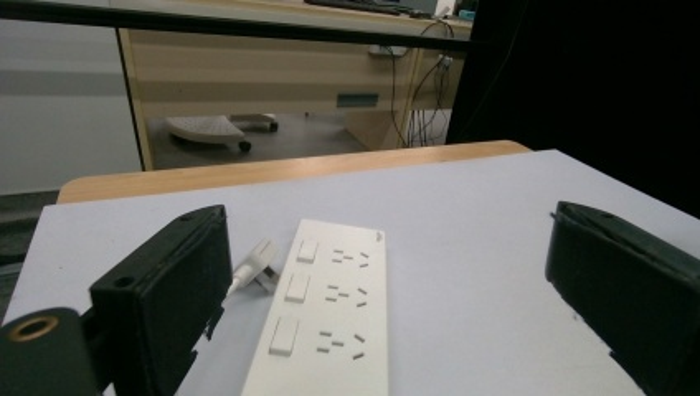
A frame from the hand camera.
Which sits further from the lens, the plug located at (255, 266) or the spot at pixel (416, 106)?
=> The spot at pixel (416, 106).
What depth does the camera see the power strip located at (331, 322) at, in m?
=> 0.251 meters.
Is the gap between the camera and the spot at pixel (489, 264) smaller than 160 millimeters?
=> No.
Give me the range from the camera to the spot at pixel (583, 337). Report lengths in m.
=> 0.304 meters.
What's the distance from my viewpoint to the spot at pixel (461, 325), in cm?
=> 29.8 centimeters.
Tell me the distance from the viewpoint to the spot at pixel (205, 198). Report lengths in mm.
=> 401 millimeters.
